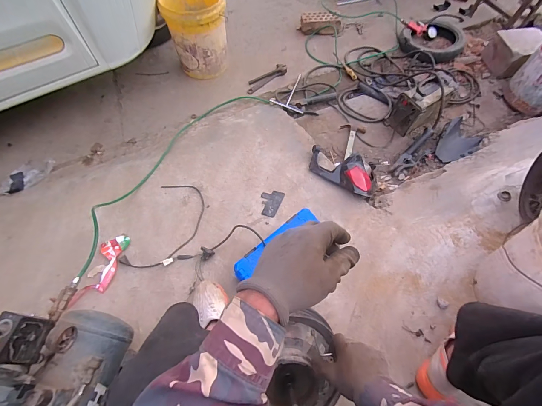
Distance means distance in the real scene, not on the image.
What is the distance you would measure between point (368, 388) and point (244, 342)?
0.989 feet

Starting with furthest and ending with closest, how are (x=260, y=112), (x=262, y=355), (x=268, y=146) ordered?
(x=260, y=112)
(x=268, y=146)
(x=262, y=355)

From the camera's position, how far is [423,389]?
0.684 metres

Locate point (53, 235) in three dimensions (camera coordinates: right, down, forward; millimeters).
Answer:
(-768, 117, 1019)

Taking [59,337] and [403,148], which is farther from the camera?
[403,148]

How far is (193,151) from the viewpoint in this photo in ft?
4.108

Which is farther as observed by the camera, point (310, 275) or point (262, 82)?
point (262, 82)

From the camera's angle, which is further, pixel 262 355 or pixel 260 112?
pixel 260 112

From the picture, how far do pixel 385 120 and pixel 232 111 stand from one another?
751 mm

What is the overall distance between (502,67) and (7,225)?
7.677 ft

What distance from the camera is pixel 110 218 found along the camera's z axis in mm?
1051

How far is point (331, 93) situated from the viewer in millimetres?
1491

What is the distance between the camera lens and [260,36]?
171.3 cm

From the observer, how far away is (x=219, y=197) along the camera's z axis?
1.096m

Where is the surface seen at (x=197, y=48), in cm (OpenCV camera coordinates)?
(-34.6, -73.3, 136.3)

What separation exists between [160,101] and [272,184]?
810 mm

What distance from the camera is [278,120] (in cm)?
134.4

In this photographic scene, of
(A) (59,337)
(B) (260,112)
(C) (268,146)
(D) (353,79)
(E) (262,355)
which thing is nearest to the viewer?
(E) (262,355)

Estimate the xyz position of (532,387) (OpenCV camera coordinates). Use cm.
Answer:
(33.0, 23.3, 36.3)

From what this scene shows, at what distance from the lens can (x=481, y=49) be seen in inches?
62.58

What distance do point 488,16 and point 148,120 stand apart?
205.5cm

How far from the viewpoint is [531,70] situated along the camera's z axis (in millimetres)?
1334

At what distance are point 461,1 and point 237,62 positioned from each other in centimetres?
153.2
